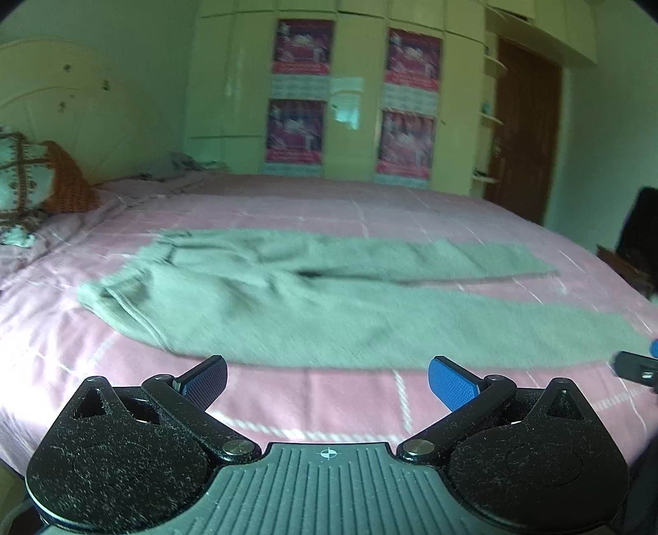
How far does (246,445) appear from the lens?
0.062 meters

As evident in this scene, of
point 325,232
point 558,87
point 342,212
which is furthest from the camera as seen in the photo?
point 558,87

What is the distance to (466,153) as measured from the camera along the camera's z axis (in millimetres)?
1941

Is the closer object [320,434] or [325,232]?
[320,434]

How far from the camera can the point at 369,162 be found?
1.973m

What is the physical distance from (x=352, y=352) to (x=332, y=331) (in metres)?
0.041

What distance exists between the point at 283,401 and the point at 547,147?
10.994 feet

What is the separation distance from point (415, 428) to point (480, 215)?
1009 mm

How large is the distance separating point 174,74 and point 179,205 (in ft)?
4.484

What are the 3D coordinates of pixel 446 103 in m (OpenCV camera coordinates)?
(0.820, -1.276, 1.770)

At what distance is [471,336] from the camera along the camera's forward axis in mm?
327

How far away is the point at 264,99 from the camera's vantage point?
1.748 metres

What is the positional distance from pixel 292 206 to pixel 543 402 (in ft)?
2.689

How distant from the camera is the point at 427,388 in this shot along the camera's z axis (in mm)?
254

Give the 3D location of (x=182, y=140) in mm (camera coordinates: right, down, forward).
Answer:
(-1033, -1011, 1812)

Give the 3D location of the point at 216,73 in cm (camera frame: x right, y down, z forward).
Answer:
(-77.4, -144.3, 163.1)

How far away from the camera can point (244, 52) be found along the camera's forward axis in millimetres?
1576

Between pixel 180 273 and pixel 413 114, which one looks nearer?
pixel 180 273

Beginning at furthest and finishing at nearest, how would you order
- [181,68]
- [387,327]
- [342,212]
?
[181,68] → [342,212] → [387,327]

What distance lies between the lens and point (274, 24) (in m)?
1.489

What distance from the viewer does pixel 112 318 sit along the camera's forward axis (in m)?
0.273

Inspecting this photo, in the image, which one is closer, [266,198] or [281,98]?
[266,198]

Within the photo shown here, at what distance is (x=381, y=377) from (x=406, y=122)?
2038 millimetres
